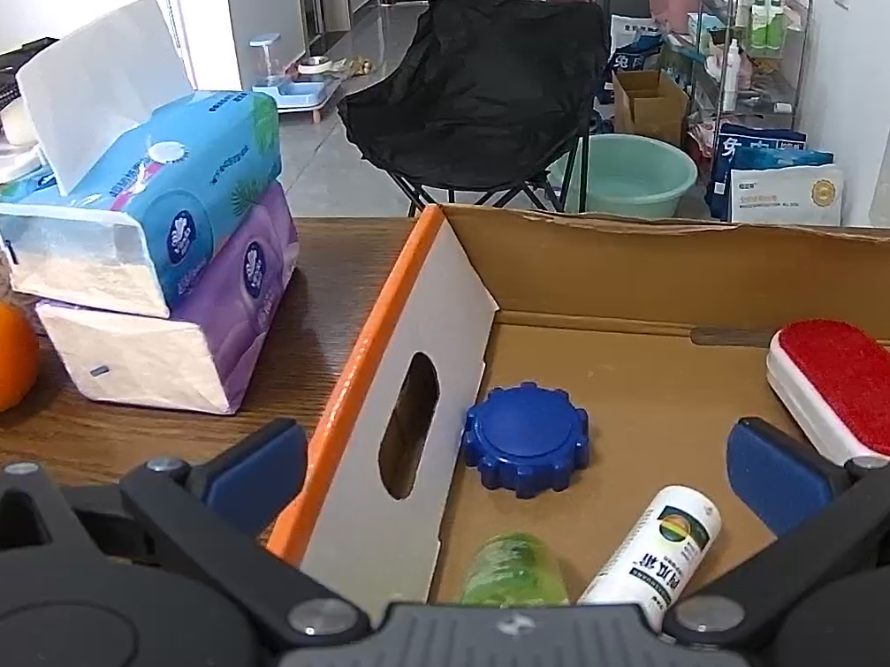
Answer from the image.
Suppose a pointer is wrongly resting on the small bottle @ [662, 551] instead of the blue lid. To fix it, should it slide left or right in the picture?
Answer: left
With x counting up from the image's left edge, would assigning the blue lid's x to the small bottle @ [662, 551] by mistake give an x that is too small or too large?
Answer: too small
